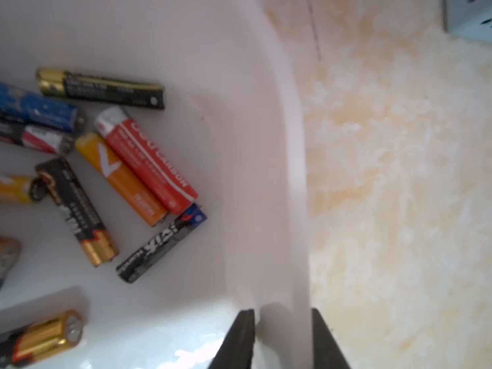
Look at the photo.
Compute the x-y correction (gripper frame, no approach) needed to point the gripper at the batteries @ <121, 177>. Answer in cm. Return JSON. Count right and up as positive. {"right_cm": -6.7, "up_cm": 5.1}
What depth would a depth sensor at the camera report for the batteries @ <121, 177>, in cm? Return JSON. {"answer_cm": 9.6}
